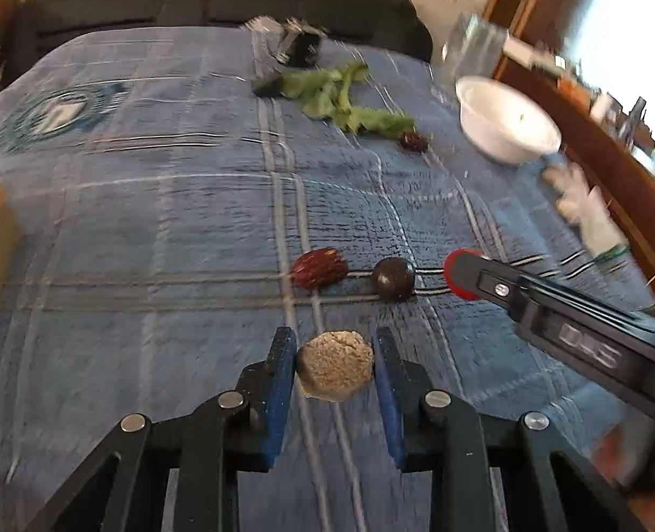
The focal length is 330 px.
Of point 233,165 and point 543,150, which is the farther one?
point 543,150

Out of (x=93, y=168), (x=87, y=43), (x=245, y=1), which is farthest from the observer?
(x=245, y=1)

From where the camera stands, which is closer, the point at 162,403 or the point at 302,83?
the point at 162,403

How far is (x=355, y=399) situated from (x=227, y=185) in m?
0.142

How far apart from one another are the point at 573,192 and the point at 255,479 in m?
0.415

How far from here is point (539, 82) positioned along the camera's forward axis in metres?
0.703

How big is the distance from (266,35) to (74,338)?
1.812 feet

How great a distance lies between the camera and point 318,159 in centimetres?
24.1

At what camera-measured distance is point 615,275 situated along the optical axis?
0.267 meters

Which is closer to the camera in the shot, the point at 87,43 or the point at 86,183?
the point at 86,183

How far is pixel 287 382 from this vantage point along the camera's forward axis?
0.097 metres

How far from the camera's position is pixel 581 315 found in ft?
0.258

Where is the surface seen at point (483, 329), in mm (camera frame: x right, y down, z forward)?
(97, 41, 187)

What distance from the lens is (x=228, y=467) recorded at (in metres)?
0.062

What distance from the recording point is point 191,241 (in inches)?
6.98

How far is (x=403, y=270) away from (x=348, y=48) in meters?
0.474

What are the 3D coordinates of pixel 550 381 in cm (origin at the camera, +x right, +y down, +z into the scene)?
(14.6, 7.8, 17.1)

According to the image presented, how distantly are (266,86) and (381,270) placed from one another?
0.240 meters

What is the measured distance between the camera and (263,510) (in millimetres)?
103

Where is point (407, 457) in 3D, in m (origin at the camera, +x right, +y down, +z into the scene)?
(0.018, 0.045, 0.067)

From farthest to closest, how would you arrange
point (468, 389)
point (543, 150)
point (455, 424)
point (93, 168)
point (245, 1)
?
point (245, 1), point (543, 150), point (93, 168), point (468, 389), point (455, 424)

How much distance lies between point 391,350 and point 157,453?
7.8cm

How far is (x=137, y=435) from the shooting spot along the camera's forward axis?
65mm
